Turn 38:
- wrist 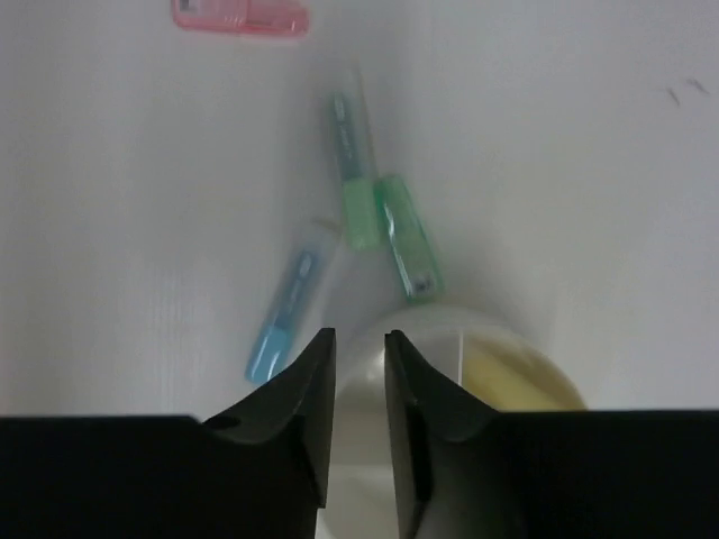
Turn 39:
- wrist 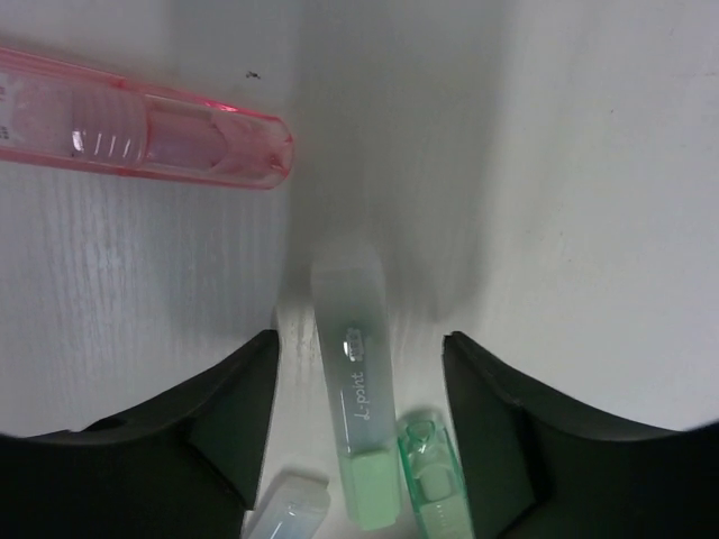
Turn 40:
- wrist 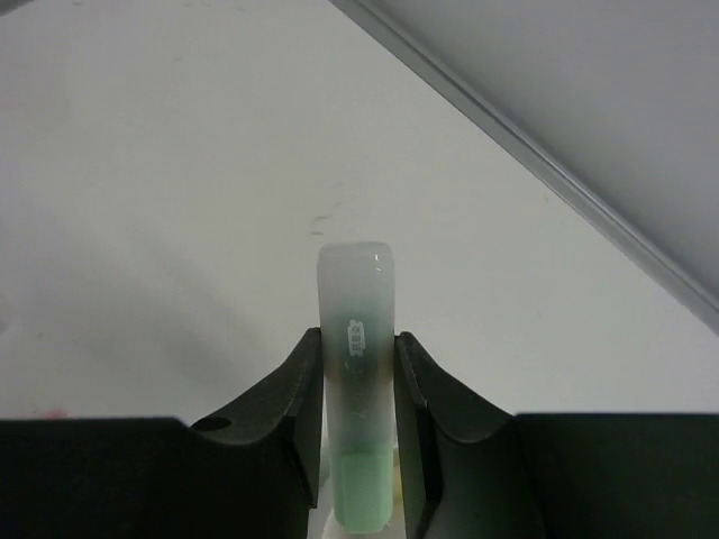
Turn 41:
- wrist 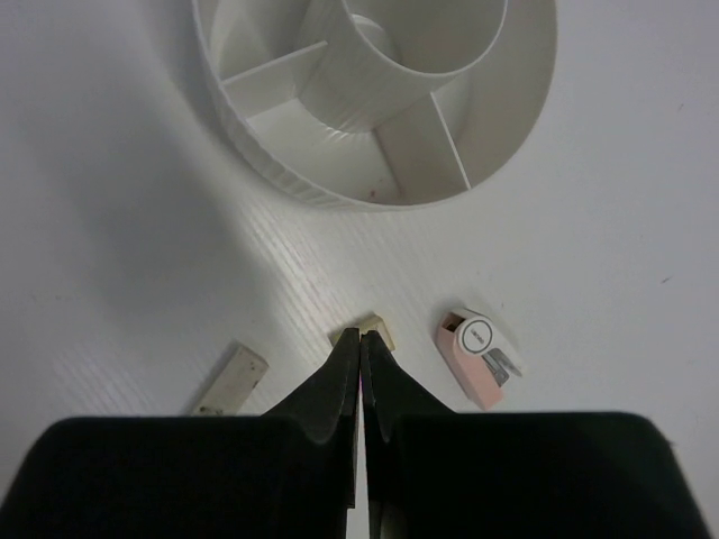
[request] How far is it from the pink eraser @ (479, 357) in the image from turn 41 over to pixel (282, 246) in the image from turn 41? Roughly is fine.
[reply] around 138 mm
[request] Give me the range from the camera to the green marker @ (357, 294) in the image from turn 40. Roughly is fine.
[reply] around 142 mm
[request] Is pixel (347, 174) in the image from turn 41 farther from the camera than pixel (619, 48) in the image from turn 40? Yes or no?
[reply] no
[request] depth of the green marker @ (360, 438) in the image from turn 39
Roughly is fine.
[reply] around 164 mm
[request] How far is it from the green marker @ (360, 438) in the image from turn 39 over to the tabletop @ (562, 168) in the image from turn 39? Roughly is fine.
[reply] around 118 mm
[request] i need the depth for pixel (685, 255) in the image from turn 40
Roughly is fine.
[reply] around 523 mm
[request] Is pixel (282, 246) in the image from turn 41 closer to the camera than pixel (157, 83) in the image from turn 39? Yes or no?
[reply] no
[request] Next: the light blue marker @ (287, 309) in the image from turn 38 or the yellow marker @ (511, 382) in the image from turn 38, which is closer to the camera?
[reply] the yellow marker
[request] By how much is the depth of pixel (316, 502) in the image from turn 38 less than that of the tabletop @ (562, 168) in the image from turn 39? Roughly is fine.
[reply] 59 mm
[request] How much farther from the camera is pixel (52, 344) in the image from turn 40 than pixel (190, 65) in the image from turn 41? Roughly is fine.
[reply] 107 mm
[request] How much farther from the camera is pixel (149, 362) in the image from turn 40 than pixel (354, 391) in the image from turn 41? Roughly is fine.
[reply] 256 mm
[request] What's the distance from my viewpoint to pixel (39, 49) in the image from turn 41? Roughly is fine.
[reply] around 209 mm
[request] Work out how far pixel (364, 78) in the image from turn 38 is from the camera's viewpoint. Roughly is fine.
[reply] around 289 mm
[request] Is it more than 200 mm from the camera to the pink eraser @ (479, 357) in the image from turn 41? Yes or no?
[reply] yes
